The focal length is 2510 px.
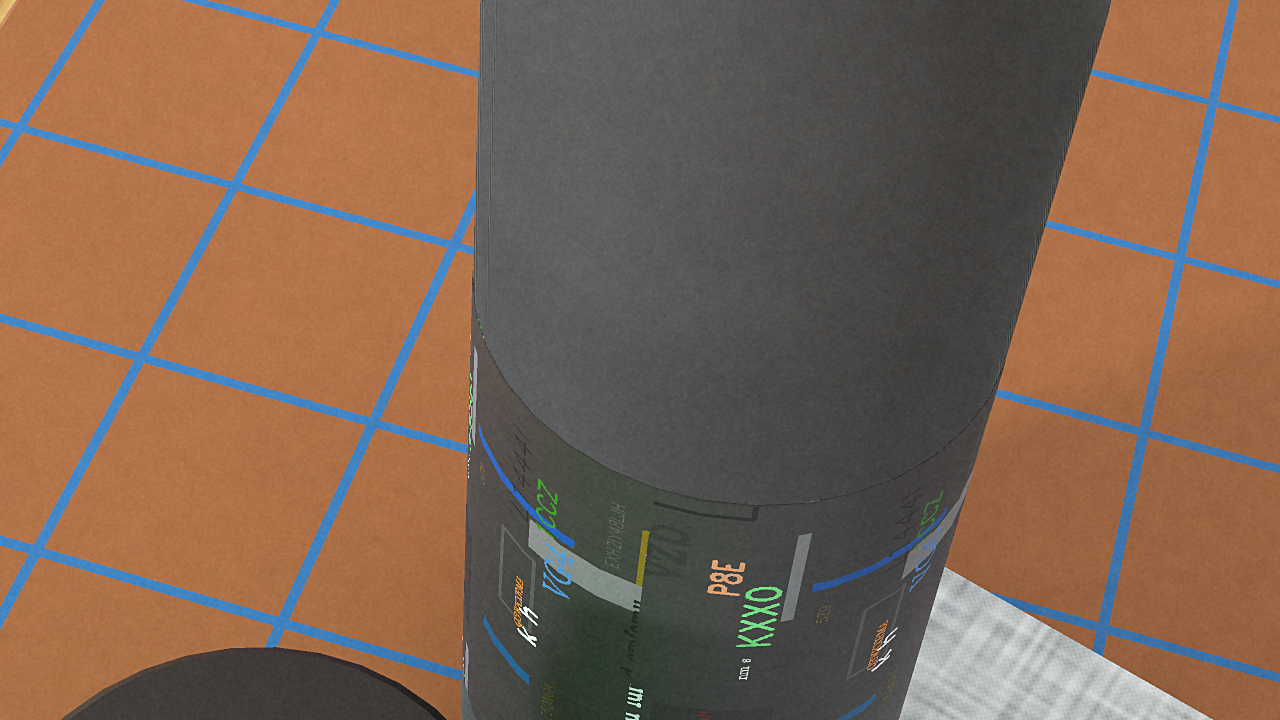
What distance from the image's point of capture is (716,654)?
415 mm

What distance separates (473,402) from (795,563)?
6.3cm

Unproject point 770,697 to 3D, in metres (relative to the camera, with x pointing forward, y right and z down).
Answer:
(0.428, 0.022, 0.058)

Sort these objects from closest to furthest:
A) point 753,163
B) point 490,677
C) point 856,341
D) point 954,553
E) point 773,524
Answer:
point 753,163, point 856,341, point 773,524, point 490,677, point 954,553

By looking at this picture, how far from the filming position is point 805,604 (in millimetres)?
407

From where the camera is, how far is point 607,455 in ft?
1.252

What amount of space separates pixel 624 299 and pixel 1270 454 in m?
0.284

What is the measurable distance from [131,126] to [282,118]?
0.123 ft

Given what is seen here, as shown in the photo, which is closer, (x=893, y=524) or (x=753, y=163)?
(x=753, y=163)

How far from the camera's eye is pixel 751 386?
1.177 feet

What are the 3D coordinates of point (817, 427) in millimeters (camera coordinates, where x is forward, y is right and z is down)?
(367, 26, 10)

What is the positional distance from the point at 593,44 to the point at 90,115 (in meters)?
0.335

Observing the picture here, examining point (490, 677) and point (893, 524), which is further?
point (490, 677)

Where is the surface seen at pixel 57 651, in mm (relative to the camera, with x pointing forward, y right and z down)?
(536, -124, 62)

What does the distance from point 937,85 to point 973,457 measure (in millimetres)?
108

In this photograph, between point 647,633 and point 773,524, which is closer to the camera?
point 773,524

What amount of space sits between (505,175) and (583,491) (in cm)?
5.8

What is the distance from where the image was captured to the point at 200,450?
1.872 ft

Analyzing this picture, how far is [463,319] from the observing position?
0.599m

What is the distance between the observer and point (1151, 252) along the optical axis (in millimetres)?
628

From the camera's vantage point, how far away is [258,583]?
55.0cm

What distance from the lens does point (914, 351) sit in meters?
0.360

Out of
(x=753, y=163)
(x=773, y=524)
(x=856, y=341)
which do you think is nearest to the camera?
(x=753, y=163)
